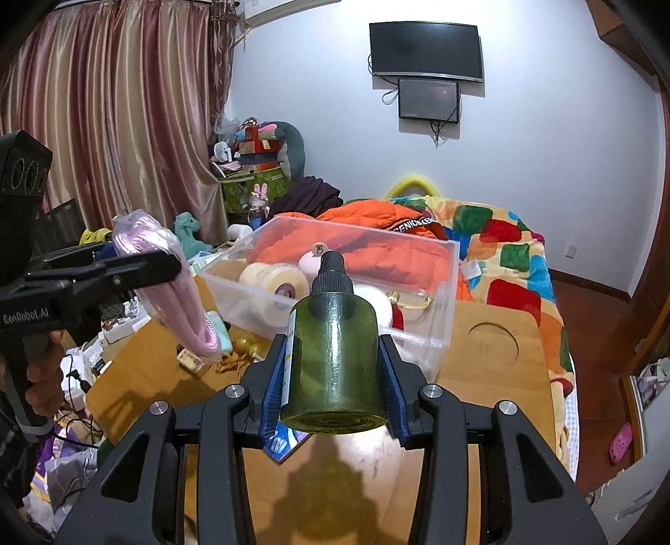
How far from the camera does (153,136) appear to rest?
1.335 meters

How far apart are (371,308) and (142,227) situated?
5.36 inches

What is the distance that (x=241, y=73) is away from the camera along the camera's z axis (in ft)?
5.466

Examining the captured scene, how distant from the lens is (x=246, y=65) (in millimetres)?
1603

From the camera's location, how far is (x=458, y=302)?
1.018 feet

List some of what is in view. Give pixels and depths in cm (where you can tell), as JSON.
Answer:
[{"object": "patchwork blanket", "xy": [515, 268], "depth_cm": 59.0}, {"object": "clear plastic box", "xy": [444, 302]}, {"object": "green spray bottle", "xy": [335, 356], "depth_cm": 8.7}, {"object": "rope bag", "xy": [184, 302]}]

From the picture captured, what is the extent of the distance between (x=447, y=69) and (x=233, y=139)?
1654mm

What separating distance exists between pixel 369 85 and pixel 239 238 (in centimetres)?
135.6

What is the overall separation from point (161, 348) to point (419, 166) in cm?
178.2

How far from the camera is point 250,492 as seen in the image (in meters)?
0.143

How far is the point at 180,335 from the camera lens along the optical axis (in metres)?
0.144

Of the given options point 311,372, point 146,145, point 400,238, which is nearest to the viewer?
point 311,372

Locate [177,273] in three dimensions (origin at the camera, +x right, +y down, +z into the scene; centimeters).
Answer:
(-8.4, -0.3, 12.5)

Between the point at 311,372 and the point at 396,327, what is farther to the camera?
the point at 396,327

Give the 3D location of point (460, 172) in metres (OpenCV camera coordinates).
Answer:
(0.879, -0.715, 1.480)

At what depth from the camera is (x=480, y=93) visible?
1.116 meters

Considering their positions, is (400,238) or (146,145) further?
(146,145)

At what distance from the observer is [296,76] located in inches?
60.88
